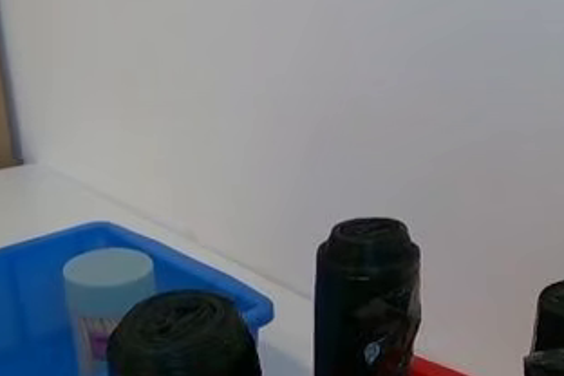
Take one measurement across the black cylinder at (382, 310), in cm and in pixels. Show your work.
True span ≈ 4.1 cm
Endpoints: (315, 310), (420, 310)
Span in pixels = 420 − 315 = 105 px
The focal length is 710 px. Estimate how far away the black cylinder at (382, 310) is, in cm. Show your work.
Distance from the camera = focal length × true span / span in pixels = 710 × 4.1 / 105 = 27.7 cm
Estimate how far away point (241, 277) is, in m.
0.591
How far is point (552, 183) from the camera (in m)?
0.393
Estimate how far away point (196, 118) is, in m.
0.585
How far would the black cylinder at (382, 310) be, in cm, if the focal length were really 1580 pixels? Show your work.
Distance from the camera = focal length × true span / span in pixels = 1580 × 4.1 / 105 = 61.7 cm
